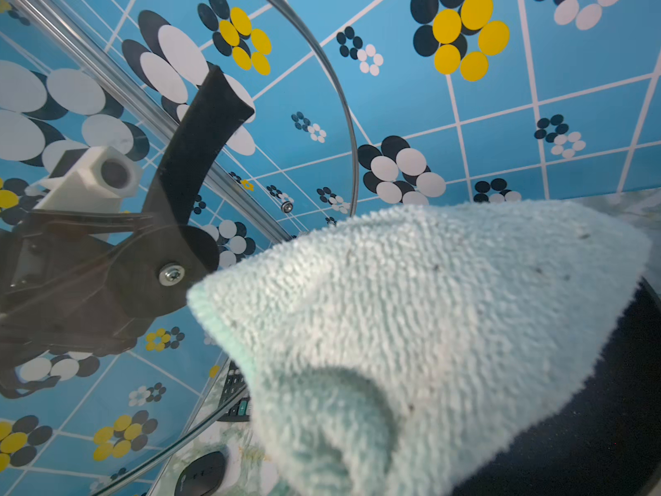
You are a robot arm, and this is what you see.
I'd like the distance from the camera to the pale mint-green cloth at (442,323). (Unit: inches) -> about 2.2 in
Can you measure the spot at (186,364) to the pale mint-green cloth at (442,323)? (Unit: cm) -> about 78.0 cm
